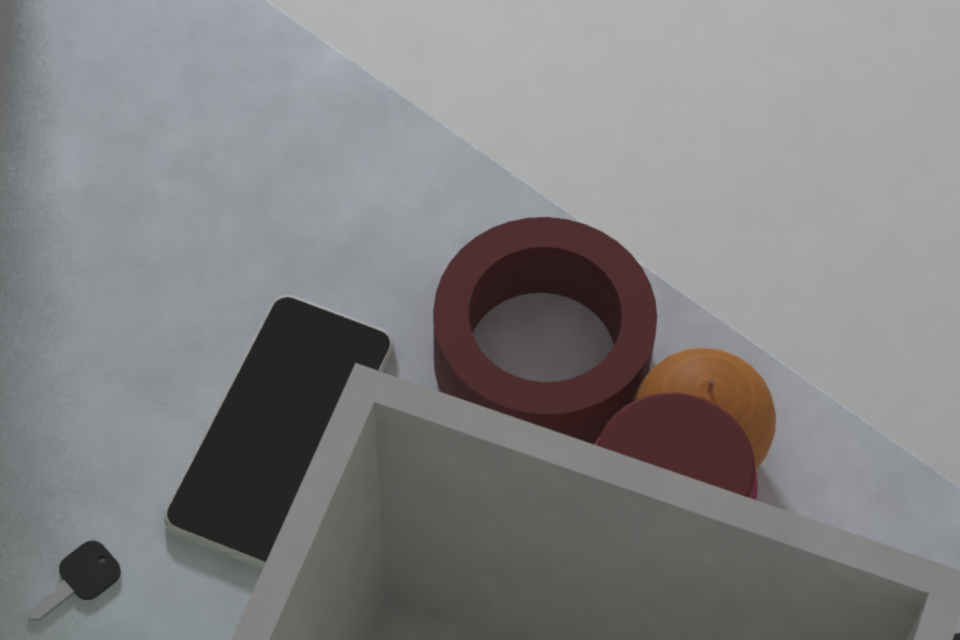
The picture puts the point at (814, 405) at a depth of 1.22m.
The key at (80, 577) lies at roughly 1.17m from the camera.
Measured from the camera, the phone at (270, 427) is 1.20m away.
